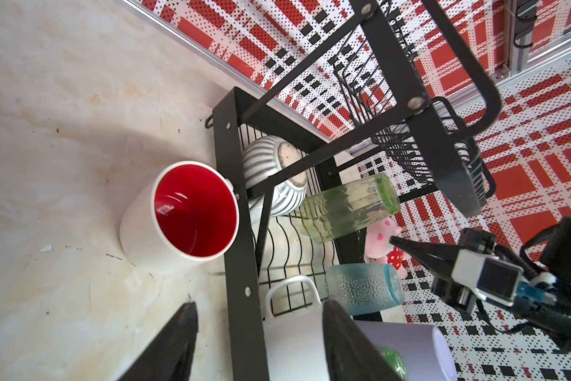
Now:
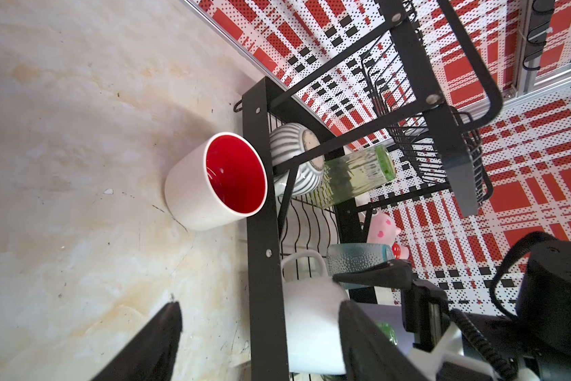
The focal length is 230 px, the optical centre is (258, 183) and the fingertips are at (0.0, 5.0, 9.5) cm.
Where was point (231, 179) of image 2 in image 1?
[197, 210]
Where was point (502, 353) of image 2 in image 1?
out of view
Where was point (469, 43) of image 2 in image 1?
[451, 29]
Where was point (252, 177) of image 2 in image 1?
[220, 207]
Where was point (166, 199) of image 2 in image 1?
[122, 244]
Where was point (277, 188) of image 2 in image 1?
[253, 214]
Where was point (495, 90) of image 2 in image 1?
[487, 83]
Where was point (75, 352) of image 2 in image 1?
out of view
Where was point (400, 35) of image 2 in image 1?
[372, 28]
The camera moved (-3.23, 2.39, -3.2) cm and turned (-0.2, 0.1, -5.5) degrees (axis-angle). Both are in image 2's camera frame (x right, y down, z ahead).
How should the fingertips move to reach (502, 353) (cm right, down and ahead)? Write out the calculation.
In image 1: out of view, so can't triangulate
Depth ≈ 19.4 cm
Right of the camera ≈ 20.6 cm
Down from the camera ≈ 13.5 cm
Offset = (right, down, depth) - fingertips = (20.6, 13.5, 19.4) - (0.0, 5.0, 9.5) = (20.6, 8.5, 9.9) cm
If I closed now, would that point be between the fingertips? no
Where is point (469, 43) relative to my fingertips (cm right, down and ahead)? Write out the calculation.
In image 1: (451, 29)
Lens distortion: small
Corrected for the turn = (451, 29) rotated by (0.2, -0.1, 5.5) degrees = (465, 47)
Disparity in x = 465 - 469 = -4 px, too small to triangulate
Depth ≈ 18.5 cm
Right of the camera ≈ 17.0 cm
Down from the camera ≈ -10.6 cm
Offset = (right, down, depth) - fingertips = (17.0, -10.6, 18.5) - (0.0, 5.0, 9.5) = (17.0, -15.6, 9.0) cm
If I closed now, would that point be between the fingertips? no
